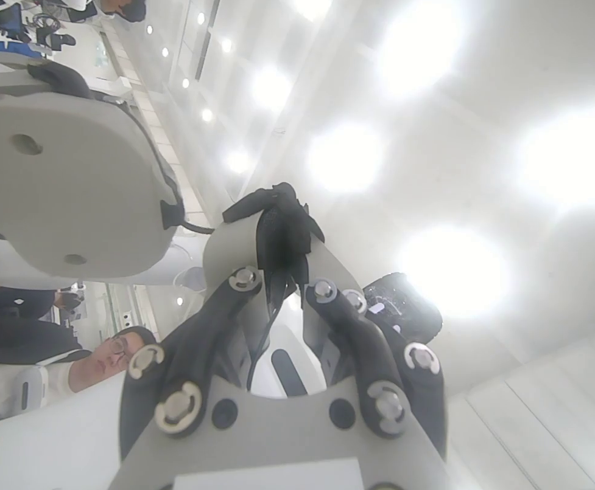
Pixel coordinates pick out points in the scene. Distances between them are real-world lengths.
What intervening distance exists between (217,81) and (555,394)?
789.7cm

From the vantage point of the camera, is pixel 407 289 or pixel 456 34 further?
pixel 456 34

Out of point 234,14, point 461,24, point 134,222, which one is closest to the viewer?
point 134,222

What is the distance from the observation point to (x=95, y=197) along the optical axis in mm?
74

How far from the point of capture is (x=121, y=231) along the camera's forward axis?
3.29 inches

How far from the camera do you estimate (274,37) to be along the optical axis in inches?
180.32

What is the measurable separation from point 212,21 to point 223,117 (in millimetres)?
1823

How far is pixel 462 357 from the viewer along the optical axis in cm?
491.9

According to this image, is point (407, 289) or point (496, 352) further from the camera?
point (496, 352)

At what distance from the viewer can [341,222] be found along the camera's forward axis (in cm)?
510.4

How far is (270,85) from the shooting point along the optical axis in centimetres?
489.0

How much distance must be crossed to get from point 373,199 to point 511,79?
7.922ft

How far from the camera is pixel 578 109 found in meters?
3.36

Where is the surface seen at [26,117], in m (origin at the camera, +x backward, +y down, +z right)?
(-0.060, -0.030, -0.064)

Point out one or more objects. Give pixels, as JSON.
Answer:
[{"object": "zip tie", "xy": [272, 324]}]

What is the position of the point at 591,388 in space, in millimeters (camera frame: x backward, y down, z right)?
(-4105, 1965, 4082)

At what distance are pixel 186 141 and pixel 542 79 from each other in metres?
6.32

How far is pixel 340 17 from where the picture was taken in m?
4.09
